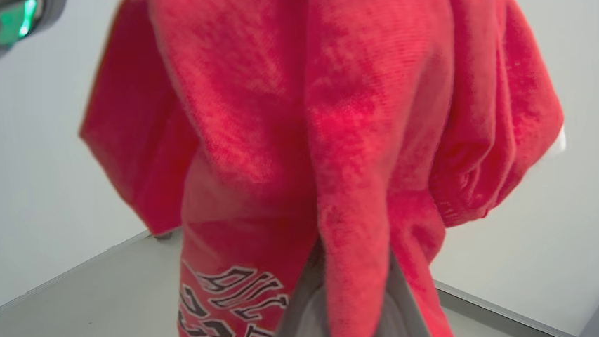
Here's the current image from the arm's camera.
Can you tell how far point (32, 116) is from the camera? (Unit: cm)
Around 58.0 centimeters.
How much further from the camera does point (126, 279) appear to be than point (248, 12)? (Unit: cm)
Around 73.0 centimeters.
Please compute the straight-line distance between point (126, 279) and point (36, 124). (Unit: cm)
Around 38.5 centimeters.
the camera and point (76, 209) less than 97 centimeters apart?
Yes.
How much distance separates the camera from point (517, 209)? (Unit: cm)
Around 57.4 centimeters.
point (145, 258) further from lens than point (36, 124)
Yes.
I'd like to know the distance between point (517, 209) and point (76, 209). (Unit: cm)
Around 81.3 centimeters.
